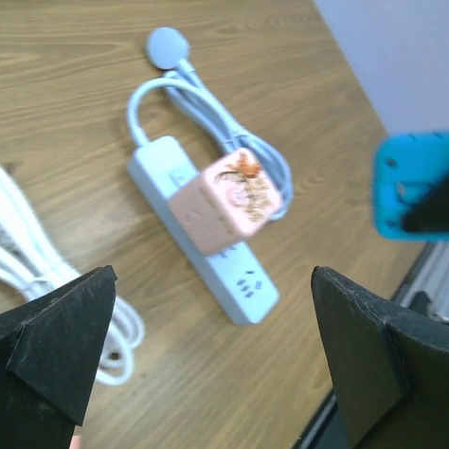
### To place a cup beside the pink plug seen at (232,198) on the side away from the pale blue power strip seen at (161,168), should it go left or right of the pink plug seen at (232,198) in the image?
Right

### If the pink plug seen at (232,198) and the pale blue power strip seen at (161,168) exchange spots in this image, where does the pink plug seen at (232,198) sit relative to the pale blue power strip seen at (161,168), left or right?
Left

